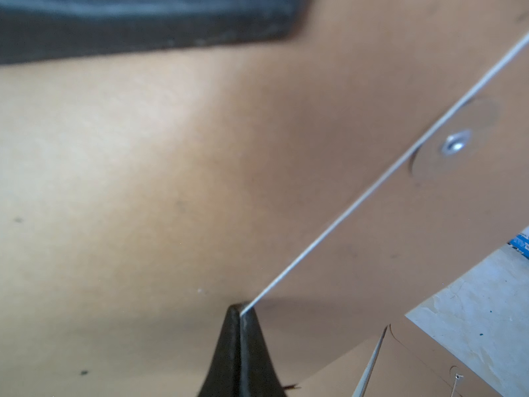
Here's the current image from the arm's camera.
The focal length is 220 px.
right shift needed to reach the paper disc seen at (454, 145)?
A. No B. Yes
B
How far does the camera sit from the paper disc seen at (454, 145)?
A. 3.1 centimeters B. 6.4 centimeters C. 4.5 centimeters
B
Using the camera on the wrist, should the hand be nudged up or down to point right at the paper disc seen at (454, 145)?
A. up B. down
A
